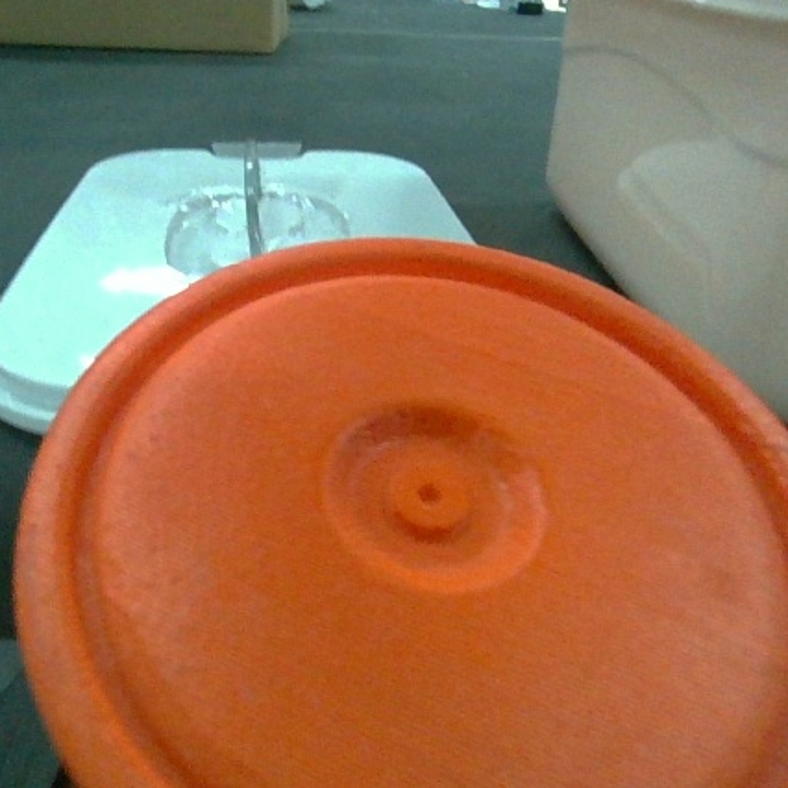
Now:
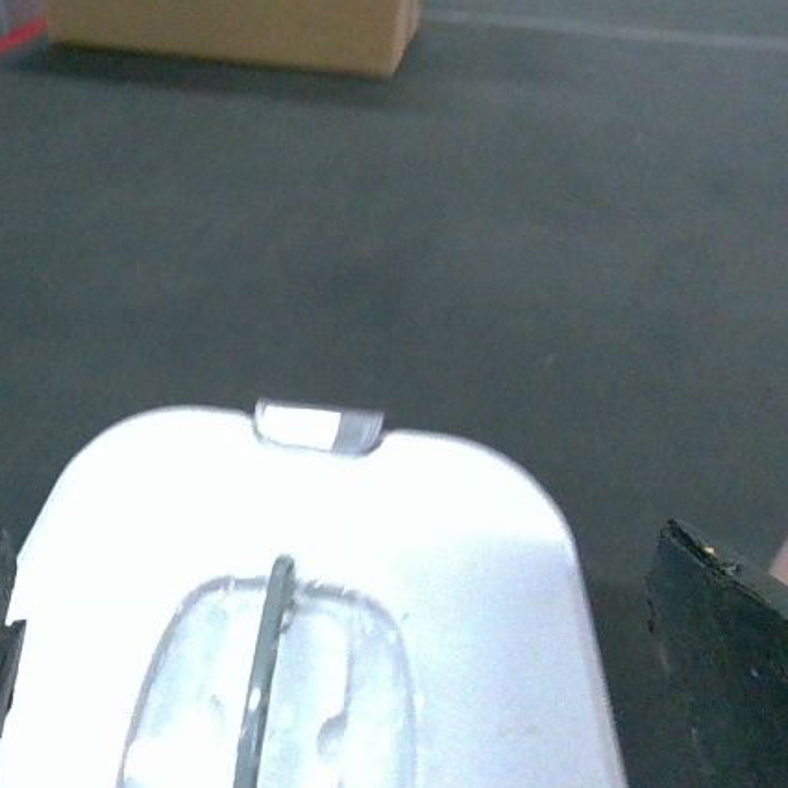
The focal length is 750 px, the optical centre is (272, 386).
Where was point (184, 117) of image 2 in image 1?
[110, 72]
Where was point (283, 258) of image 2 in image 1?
[211, 117]
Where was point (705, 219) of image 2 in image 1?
[515, 98]
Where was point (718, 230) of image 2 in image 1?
[524, 102]
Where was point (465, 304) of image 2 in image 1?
[348, 128]
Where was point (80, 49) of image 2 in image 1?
[7, 47]
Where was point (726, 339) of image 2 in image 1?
[530, 133]
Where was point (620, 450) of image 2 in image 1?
[463, 166]
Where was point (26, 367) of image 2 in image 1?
[31, 159]
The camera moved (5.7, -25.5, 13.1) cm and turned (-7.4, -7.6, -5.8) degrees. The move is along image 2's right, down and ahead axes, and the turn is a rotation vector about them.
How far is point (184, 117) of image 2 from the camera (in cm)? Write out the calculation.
In image 1: (110, 72)
Lens distortion: small
Corrected for the turn = (110, 72) rotated by (7.4, 7.6, 5.8) degrees = (243, -53)
Shift in y = -53 - 117 = -170 px
Pixels from centre = -53 - 386 = -439 px
Depth = (focal length * move down - pixels from centre * move ahead) / shift = (750 * (-25.5) - (-439) * 13.1) / (-170) = (-19125 - (-5750.9)) / (-170) = -13374.1 / (-170) = 78.7 cm
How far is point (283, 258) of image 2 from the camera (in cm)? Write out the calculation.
In image 1: (211, 117)
Lens distortion: small
Corrected for the turn = (211, 117) rotated by (7.4, 7.6, 5.8) degrees = (344, 2)
Shift in y = 2 - 258 = -256 px
Pixels from centre = 2 - 386 = -384 px
Depth = (focal length * move down - pixels from centre * move ahead) / shift = (750 * (-25.5) - (-384) * 13.1) / (-256) = (-19125 - (-5030.4)) / (-256) = -14094.6 / (-256) = 55.1 cm
